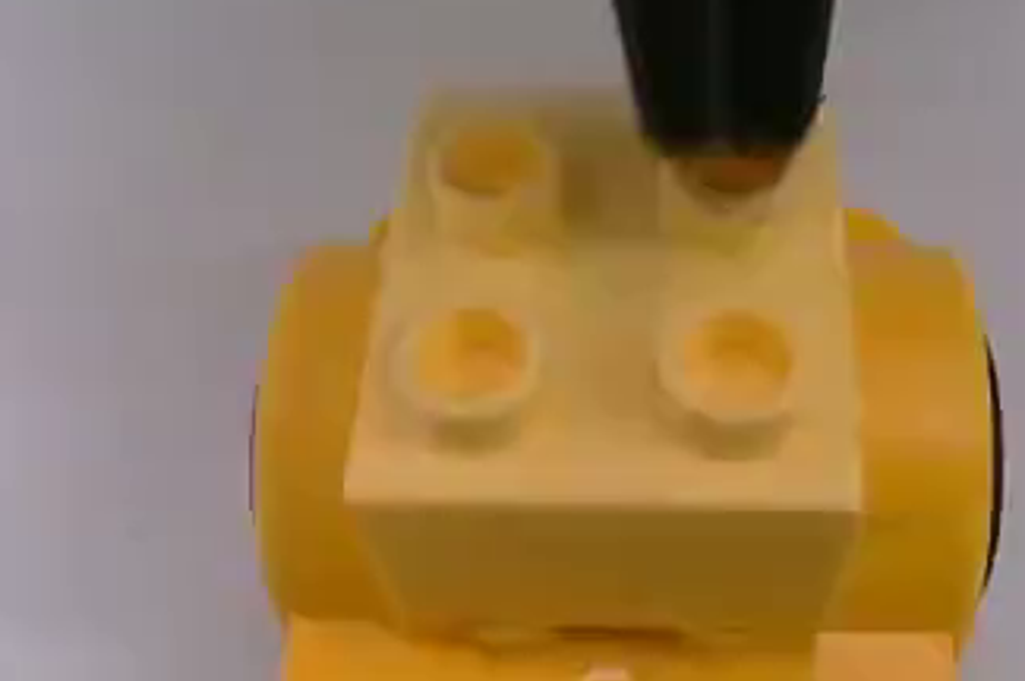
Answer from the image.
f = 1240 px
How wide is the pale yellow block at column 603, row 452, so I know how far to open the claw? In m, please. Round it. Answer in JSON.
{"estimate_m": 0.03}
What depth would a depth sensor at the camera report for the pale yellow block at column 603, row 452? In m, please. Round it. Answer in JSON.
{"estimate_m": 0.08}
